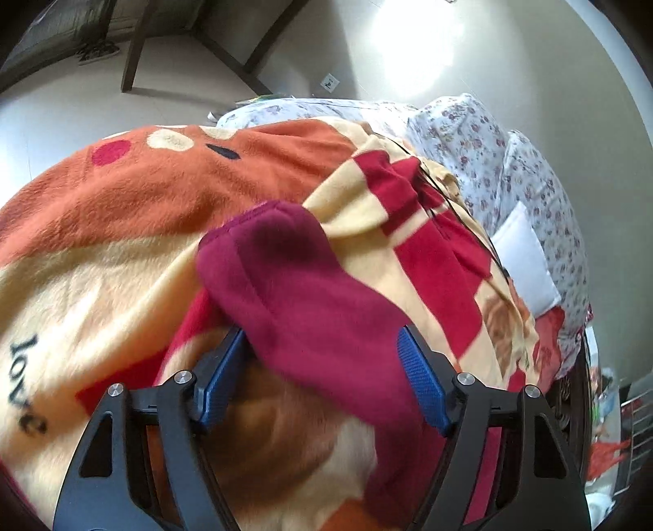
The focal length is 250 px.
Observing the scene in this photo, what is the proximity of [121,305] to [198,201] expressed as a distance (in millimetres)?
77

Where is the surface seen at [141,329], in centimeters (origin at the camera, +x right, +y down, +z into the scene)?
(-7.8, 2.7, 8.5)

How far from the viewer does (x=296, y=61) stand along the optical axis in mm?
1035

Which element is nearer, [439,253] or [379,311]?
[379,311]

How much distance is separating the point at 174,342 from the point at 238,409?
0.041 meters

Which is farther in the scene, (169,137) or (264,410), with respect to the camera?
(169,137)

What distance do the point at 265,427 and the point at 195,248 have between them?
0.309ft

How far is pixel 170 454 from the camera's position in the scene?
0.042 meters

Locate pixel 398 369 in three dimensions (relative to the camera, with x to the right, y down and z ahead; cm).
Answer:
(3.9, 5.3, 11.9)

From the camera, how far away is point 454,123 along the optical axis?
60.3 cm

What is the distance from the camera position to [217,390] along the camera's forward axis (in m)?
0.073

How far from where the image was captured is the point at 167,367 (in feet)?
0.279

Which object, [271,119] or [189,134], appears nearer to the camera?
[189,134]

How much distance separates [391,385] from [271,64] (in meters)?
1.624

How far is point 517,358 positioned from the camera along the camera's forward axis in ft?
1.189

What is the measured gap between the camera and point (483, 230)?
1.501 ft

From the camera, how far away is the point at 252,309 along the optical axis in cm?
11.3

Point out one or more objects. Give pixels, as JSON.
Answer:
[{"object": "bed blanket", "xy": [102, 225]}]
